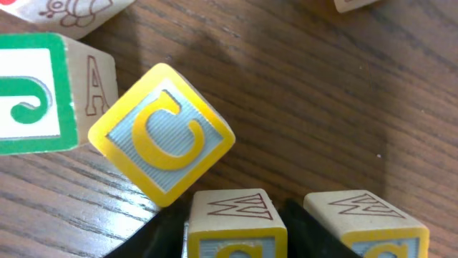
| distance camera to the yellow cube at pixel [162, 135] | 6 centimetres |
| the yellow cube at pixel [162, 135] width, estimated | 3 centimetres |
